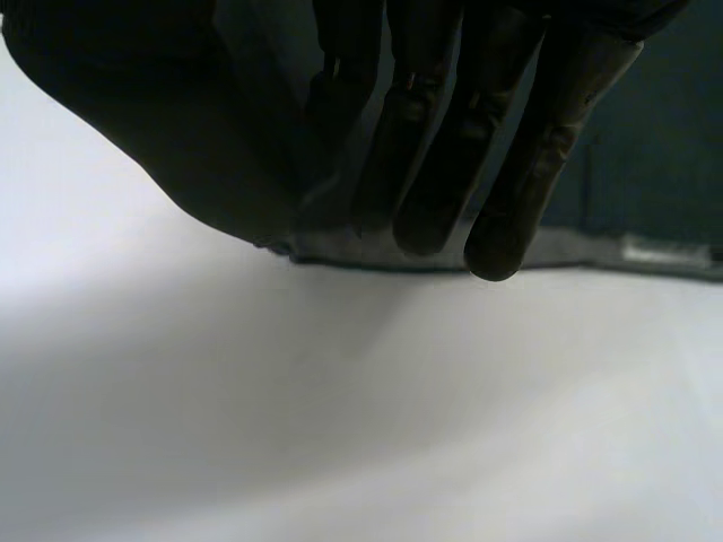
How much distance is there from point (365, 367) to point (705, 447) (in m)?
0.252

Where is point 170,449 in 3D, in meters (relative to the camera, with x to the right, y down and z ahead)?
(-0.117, 0.114, 0.277)

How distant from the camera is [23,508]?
263 mm

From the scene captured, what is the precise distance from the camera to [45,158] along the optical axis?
0.992ft

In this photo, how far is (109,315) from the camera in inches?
11.37

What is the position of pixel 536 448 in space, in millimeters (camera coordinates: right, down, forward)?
(122, 124, 301)

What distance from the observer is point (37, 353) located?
0.917ft

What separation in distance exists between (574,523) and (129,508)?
0.938 ft

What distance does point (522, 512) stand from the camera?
292 millimetres

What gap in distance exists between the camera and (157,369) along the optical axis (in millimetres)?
285

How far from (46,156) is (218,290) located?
5.96 inches

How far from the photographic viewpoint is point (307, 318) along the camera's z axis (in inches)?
11.85

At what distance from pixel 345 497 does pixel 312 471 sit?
2.6 cm

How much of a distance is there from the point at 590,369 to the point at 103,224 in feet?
1.162

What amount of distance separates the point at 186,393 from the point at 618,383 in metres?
0.299

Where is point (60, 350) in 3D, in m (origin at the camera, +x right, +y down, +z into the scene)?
(-0.189, 0.053, 0.281)

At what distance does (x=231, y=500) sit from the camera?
274 mm

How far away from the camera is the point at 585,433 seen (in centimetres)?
30.7
